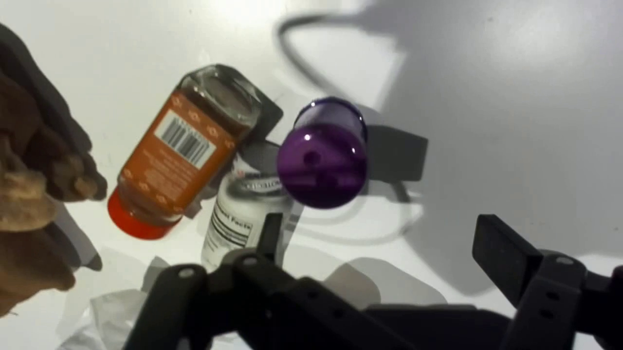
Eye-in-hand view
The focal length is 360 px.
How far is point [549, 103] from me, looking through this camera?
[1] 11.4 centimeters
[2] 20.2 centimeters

[2]

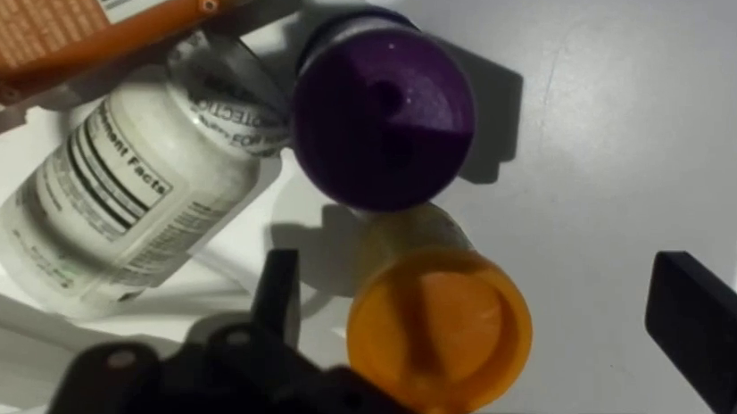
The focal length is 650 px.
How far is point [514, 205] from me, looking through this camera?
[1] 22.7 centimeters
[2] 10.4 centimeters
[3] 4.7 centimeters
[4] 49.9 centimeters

[1]

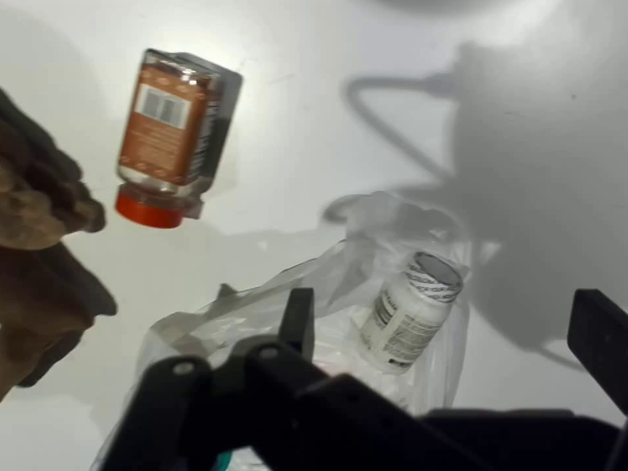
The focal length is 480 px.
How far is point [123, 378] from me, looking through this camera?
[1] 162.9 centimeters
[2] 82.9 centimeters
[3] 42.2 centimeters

[3]

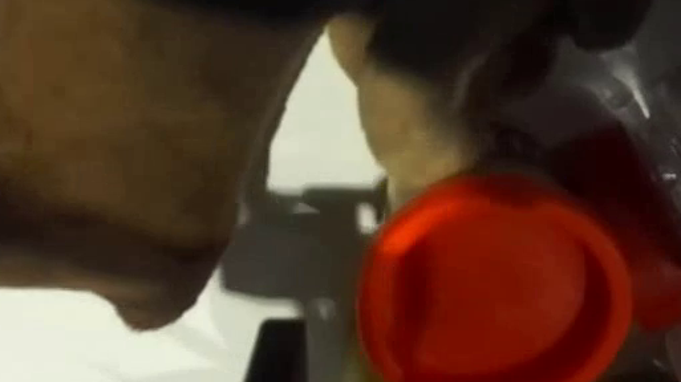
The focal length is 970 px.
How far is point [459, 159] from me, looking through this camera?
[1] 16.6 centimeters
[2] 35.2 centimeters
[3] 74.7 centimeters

[1]

